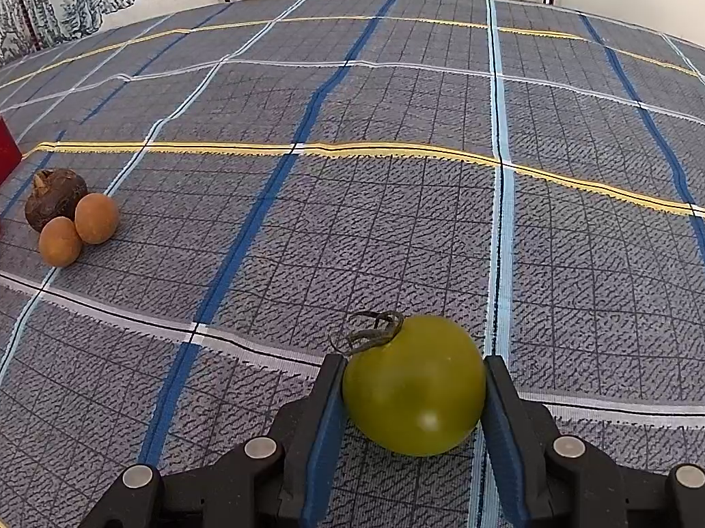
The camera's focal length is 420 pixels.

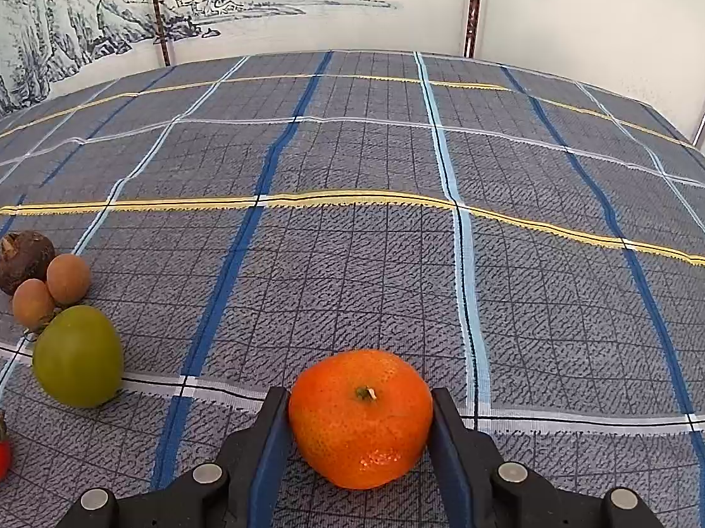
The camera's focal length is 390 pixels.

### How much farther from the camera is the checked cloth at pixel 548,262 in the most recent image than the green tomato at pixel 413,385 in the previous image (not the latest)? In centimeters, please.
7.6 centimetres

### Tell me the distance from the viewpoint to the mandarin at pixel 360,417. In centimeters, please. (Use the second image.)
9.2 centimetres

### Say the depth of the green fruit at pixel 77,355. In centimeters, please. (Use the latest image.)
10.7 centimetres

